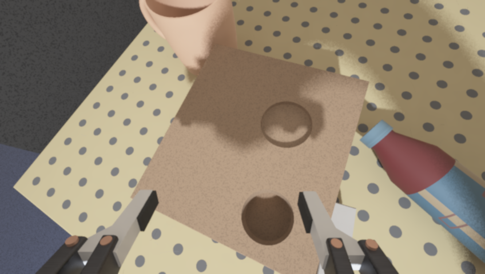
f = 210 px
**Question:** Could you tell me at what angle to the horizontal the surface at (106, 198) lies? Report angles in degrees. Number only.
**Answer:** 0

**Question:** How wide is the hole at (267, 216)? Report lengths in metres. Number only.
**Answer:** 0.042

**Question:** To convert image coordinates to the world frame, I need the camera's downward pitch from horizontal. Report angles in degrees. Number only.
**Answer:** 69

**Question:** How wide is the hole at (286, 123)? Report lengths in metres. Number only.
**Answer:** 0.047

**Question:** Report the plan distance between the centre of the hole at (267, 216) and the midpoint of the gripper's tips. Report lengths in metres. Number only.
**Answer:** 0.025

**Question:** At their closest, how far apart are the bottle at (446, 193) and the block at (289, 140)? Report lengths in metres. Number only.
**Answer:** 0.016

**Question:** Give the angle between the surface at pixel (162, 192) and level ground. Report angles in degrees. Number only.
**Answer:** 0

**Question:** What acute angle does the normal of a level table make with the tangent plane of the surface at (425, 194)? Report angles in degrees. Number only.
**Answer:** 29

